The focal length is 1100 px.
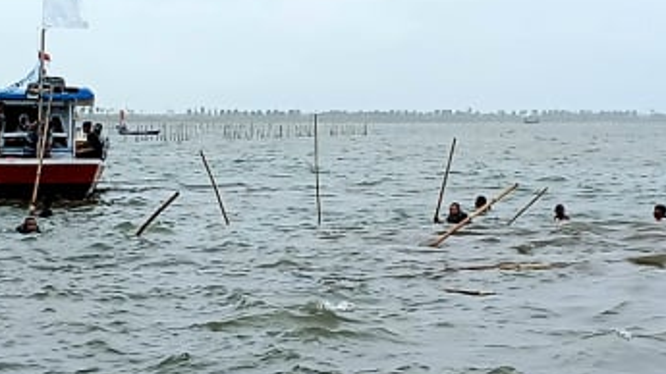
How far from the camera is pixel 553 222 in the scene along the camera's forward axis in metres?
26.8

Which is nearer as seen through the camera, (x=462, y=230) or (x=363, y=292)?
(x=363, y=292)

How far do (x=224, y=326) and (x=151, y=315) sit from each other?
1.40 meters

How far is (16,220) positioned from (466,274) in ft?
40.9

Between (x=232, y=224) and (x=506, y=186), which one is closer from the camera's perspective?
(x=232, y=224)

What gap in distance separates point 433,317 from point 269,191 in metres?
24.8

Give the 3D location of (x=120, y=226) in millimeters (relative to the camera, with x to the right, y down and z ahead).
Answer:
(-4896, 912, 25399)

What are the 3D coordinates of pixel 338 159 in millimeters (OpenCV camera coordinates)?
(362, -1785, 70258)

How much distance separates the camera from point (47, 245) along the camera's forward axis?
71.6 ft

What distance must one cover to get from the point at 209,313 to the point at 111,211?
1532 cm

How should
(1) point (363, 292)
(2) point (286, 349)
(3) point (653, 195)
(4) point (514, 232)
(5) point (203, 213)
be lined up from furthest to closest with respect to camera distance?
(3) point (653, 195), (5) point (203, 213), (4) point (514, 232), (1) point (363, 292), (2) point (286, 349)

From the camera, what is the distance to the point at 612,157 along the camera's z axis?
72537mm

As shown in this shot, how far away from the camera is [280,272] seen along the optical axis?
1833cm

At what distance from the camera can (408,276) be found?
17.8m

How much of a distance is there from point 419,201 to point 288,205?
4136mm

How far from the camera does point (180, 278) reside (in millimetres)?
17843

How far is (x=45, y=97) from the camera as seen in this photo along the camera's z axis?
28520 millimetres

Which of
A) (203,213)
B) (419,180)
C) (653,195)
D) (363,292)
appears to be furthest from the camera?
(419,180)

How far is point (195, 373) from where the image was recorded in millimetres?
11189

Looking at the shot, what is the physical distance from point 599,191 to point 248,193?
12182 millimetres

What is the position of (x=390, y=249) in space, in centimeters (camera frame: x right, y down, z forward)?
(112, 122, 2154)

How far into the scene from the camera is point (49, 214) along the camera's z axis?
2664 centimetres

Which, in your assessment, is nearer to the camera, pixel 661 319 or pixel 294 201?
pixel 661 319
